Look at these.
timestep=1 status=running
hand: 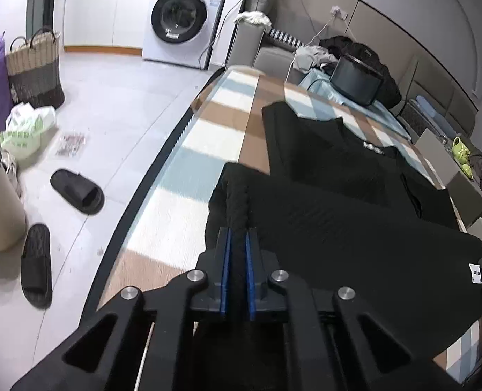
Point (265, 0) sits 1311 millimetres from the camera.
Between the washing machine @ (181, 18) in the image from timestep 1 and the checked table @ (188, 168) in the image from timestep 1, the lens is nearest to the checked table.
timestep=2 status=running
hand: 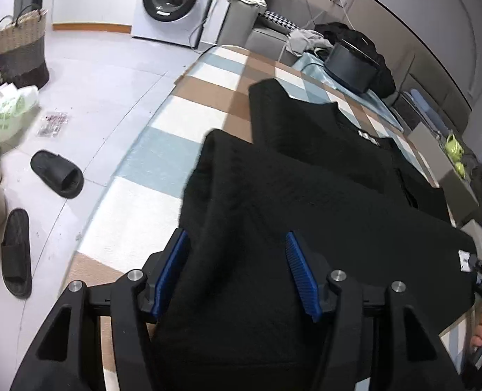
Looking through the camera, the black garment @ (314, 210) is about 193 millimetres away.
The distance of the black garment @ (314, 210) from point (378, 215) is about 95 millimetres.
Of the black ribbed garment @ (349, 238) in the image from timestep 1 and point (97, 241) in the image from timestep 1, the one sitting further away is point (97, 241) in the image from timestep 1.
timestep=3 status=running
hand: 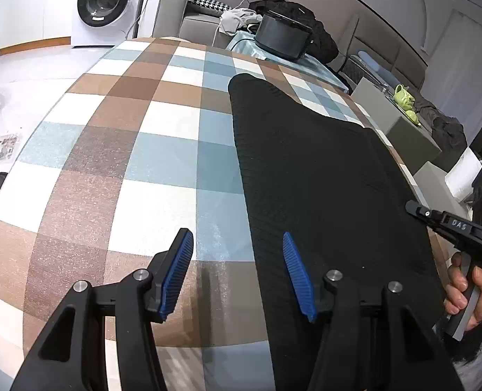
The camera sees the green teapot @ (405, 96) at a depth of 888 millimetres.
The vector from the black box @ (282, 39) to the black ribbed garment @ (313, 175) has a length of 1060 millimetres.
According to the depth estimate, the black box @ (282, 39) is 938 millimetres from the camera.
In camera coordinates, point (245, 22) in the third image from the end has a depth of 1195 millimetres.
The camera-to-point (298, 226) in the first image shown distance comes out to 190 millimetres.
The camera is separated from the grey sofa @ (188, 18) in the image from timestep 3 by 1182 millimetres.
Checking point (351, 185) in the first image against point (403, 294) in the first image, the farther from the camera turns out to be point (351, 185) in the first image.
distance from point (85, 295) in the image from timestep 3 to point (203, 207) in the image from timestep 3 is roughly 153 millimetres
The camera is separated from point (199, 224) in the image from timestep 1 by 204 millimetres.
